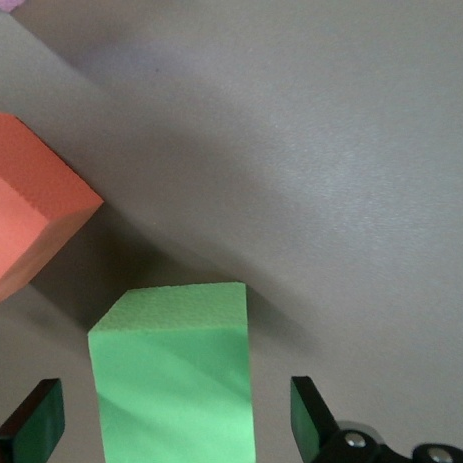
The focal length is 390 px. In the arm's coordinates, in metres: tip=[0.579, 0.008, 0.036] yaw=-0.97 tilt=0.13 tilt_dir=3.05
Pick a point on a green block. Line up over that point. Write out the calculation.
Green block: at (168, 349)
Where the gripper would land: (177, 382)
Offset right in the image: about 0.000 m
Offset up in the image: about 0.024 m
Image right, in the arm's axes = (cos(yaw), sin(yaw)) = (cos(-0.97), sin(-0.97)) = (0.565, -0.825)
Image up, in the arm's axes = (-sin(yaw), cos(yaw)) = (0.825, 0.565)
Move = offset right * image right + offset up * image up = 0.000 * (0.565, -0.825) + 0.024 * (0.825, 0.565) = (0.020, 0.014) m
Goal = tip + move = (0.579, 0.008) + (0.020, 0.014) = (0.599, 0.022) m
Length of the move = sqrt(0.020^2 + 0.014^2) = 0.024 m
Lined up before moving (within 0.02 m)? 0.024 >= 0.02, so no
